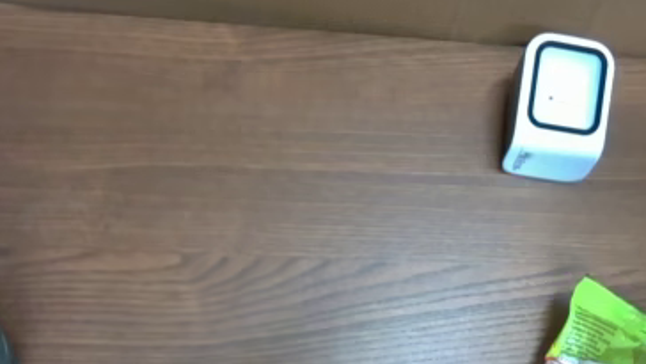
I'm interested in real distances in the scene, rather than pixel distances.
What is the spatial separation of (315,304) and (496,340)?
0.563 ft

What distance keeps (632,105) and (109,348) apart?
0.582 metres

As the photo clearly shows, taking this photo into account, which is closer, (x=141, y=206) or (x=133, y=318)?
(x=133, y=318)

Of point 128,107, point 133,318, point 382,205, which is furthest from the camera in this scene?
point 128,107

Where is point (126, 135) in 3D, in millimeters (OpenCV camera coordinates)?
(-185, -43, 597)

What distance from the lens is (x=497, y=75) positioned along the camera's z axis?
0.621 m

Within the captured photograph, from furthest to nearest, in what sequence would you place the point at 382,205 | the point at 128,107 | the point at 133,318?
the point at 128,107 > the point at 382,205 > the point at 133,318

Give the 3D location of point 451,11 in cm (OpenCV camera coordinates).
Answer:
(13.6, -17.9, 60.5)

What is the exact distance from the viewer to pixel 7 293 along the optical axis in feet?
1.770

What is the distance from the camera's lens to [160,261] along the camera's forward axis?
548mm

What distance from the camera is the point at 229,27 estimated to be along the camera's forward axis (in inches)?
25.37

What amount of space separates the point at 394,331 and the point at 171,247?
21.9 centimetres

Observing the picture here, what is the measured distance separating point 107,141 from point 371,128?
0.836 feet

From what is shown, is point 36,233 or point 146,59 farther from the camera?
point 146,59

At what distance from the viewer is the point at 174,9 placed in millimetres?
645

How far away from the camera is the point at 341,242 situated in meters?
0.552

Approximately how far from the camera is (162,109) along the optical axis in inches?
23.91

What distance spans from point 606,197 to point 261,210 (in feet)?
1.152

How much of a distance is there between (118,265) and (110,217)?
0.047m

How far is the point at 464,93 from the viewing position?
61.3 centimetres

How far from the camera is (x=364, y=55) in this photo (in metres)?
0.631

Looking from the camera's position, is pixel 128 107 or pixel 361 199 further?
pixel 128 107

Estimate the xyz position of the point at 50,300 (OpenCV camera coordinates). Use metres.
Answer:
(-0.233, 0.105, 0.536)
